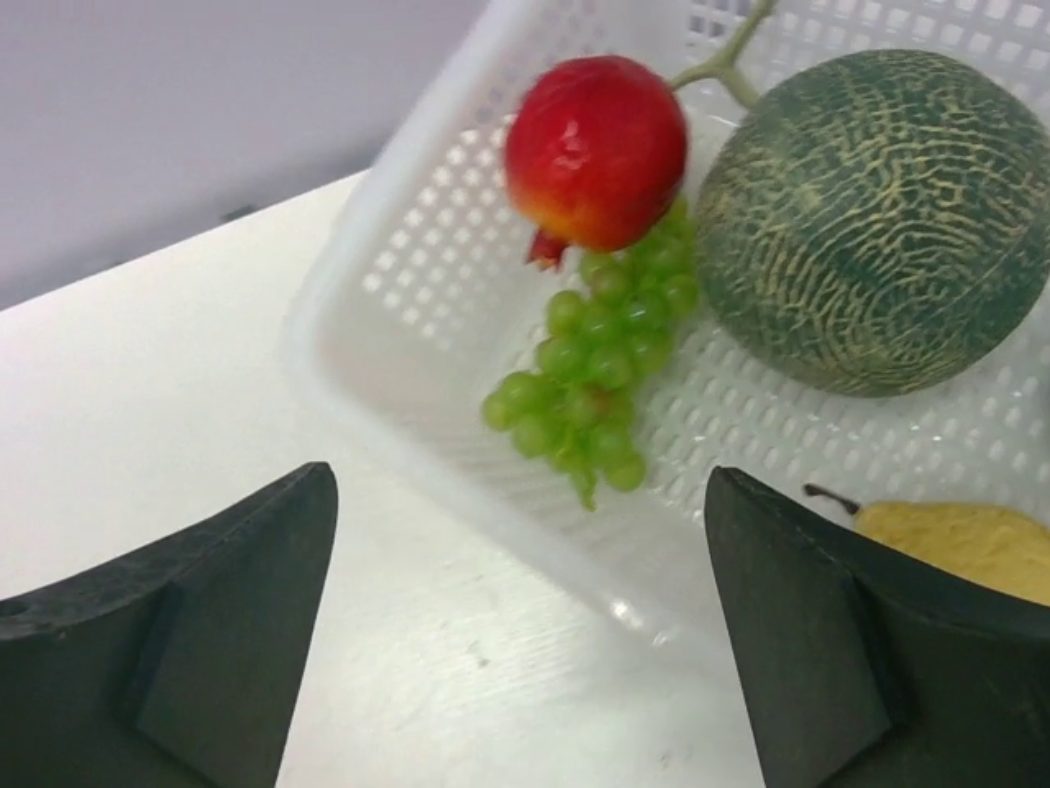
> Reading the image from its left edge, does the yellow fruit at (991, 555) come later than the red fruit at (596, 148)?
yes
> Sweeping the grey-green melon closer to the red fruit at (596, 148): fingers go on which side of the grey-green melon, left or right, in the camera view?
right
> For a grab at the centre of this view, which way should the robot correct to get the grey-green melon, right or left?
right
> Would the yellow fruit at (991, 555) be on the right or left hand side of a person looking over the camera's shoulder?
right
